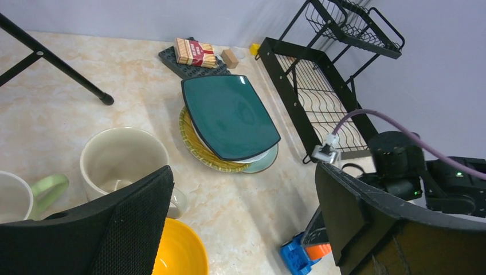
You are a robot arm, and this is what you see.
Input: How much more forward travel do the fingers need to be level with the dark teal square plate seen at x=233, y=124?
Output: 249 mm
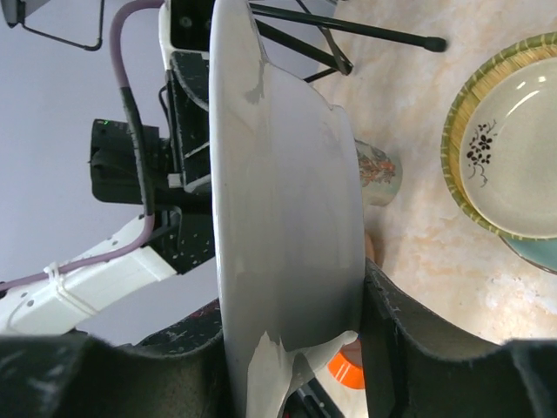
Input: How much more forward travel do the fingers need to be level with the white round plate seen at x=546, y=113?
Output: 194 mm
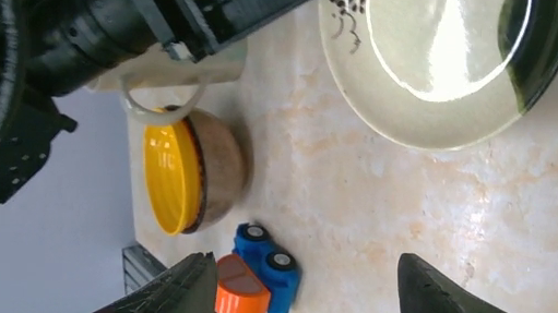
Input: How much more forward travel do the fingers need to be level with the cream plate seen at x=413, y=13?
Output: 168 mm
